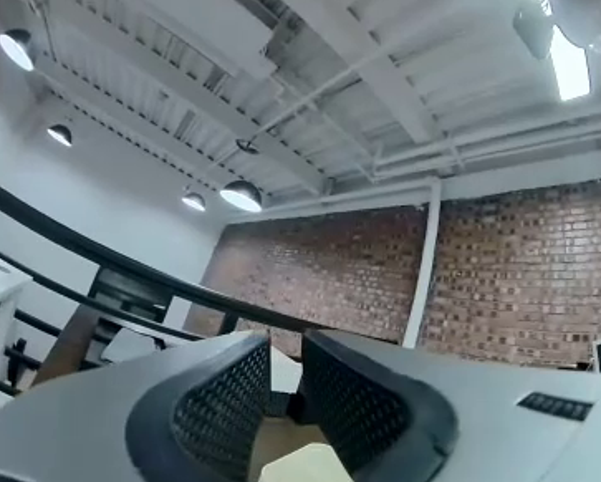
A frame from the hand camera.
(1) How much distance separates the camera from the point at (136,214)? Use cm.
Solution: 464.6 cm
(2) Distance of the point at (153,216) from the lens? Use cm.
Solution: 485.0 cm
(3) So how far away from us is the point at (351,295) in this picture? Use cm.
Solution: 288.1 cm
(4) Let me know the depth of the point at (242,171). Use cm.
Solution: 452.8 cm
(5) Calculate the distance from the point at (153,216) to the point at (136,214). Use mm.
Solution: 348 mm
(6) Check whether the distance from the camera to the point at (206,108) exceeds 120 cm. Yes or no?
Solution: yes
